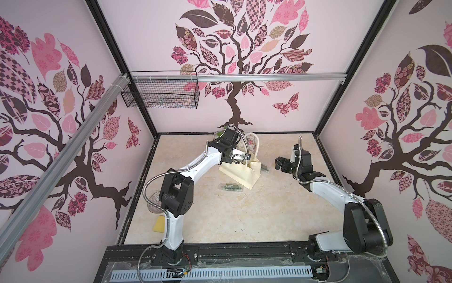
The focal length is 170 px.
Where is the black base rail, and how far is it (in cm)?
(247, 255), 76.3 cm
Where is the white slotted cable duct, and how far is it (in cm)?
(263, 270), 71.9 cm
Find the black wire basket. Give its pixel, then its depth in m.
(164, 86), 0.951 m
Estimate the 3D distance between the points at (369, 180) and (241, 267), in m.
0.732
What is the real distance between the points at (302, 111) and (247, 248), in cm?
91.3
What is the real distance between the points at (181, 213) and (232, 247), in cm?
39.6
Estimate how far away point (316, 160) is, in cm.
109.5
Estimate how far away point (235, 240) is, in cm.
79.4
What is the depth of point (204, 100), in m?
1.080
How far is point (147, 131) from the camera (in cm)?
117.7
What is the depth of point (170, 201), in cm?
52.3
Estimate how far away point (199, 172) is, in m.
0.564
